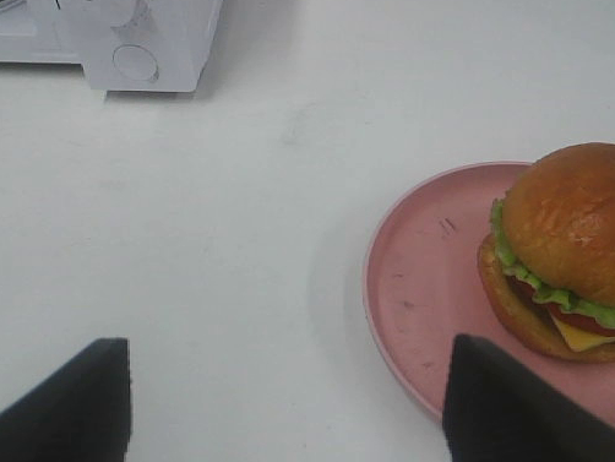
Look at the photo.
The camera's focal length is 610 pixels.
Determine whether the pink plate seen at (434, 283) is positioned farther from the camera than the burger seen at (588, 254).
yes
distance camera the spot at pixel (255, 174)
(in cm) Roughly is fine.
47 centimetres
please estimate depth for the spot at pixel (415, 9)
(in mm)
608 millimetres
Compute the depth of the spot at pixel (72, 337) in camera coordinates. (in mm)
380 millimetres
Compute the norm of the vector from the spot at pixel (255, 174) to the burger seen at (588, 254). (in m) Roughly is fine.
0.25 metres
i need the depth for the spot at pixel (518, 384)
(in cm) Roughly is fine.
10 centimetres
